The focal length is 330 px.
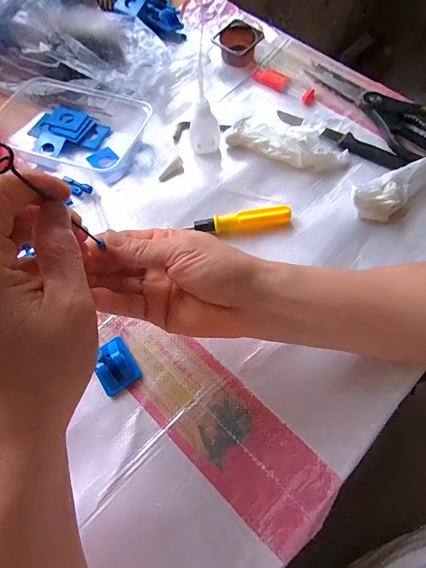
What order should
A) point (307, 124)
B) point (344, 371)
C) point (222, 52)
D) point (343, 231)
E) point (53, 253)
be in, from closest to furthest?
point (53, 253) < point (344, 371) < point (343, 231) < point (307, 124) < point (222, 52)

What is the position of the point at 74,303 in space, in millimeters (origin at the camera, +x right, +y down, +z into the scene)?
(-66, 9, 158)

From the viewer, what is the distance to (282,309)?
237 mm

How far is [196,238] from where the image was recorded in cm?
23.3

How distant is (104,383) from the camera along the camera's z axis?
0.295 meters

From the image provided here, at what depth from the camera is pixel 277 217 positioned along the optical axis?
34.7 centimetres

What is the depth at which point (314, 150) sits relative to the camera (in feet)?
1.222

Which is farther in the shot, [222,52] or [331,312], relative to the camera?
[222,52]

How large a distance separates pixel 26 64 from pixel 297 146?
349mm

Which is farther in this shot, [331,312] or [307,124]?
[307,124]

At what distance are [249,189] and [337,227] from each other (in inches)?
4.10

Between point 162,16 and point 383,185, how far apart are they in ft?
1.277

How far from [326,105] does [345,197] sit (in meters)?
0.151

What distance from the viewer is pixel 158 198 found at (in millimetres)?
383

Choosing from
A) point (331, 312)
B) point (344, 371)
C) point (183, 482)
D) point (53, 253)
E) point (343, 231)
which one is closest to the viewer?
point (53, 253)

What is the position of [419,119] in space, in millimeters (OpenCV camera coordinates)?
(246, -196, 397)

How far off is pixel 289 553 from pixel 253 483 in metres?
0.052

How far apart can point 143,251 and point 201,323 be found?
66 millimetres

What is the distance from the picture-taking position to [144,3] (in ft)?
1.505

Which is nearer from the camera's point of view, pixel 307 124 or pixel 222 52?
pixel 307 124

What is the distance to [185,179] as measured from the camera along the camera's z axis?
39.1 cm

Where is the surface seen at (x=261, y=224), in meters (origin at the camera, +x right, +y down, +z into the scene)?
(0.051, -0.063, 0.349)

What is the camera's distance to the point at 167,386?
0.297m
